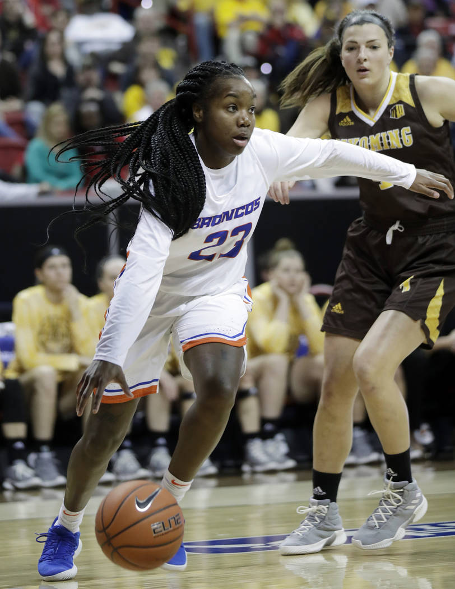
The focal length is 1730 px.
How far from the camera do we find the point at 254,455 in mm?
12703

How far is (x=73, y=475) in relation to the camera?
6.36 m

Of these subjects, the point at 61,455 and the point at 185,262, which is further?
the point at 61,455

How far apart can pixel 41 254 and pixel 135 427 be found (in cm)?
144

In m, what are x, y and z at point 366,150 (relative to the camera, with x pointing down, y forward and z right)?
(-0.54, 6.54, 0.52)

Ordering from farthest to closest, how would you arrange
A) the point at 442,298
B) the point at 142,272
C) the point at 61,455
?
the point at 61,455 → the point at 442,298 → the point at 142,272

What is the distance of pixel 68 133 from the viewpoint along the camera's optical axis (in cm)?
1578

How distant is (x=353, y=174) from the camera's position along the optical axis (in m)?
6.58

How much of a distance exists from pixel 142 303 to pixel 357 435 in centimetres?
770

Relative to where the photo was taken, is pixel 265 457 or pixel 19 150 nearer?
pixel 265 457

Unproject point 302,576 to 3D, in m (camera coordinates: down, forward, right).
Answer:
(0.99, 6.11, 0.26)

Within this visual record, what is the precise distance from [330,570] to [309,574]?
0.15 m

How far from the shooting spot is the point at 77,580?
20.6 ft

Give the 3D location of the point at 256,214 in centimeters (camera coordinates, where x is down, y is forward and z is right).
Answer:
(-30, 654, 11)

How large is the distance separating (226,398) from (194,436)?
9.4 inches

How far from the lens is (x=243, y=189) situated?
6.37m

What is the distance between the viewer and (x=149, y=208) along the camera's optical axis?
5883 mm

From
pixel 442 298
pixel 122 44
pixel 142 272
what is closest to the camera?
pixel 142 272

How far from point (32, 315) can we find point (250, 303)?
19.5 ft

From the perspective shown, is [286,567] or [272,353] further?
[272,353]

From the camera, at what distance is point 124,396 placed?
621 centimetres

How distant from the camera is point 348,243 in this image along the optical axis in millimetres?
7723

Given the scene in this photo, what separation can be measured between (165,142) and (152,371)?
0.86 m
